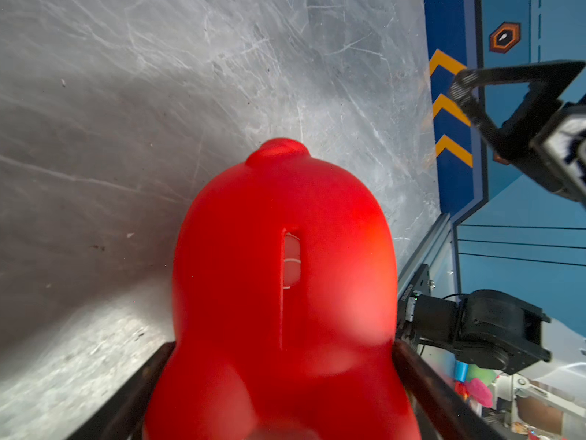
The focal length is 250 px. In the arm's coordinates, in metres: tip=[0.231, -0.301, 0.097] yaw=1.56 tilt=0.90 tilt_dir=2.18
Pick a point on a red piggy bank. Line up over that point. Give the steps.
Red piggy bank: at (285, 275)
Going straight down, the gripper lands at: (286, 355)
Error right in the image ~ -0.016 m
Error up in the image ~ 0.034 m
Image right, in the arm's axes = (cos(yaw), sin(yaw)) = (cos(1.56), sin(1.56)) = (0.011, 1.000)
Image up, in the arm's axes = (-sin(yaw), cos(yaw)) = (-1.000, 0.011)
Move = error right * image right + error up * image up = -0.016 * (0.011, 1.000) + 0.034 * (-1.000, 0.011) = (-0.034, -0.016) m
Target = tip + move = (0.231, -0.301) + (-0.034, -0.016) = (0.197, -0.317) m
Length of the move = sqrt((-0.034)**2 + (-0.016)**2) = 0.038 m
Already lined up (within 0.02 m)? 0.038 >= 0.02, so no
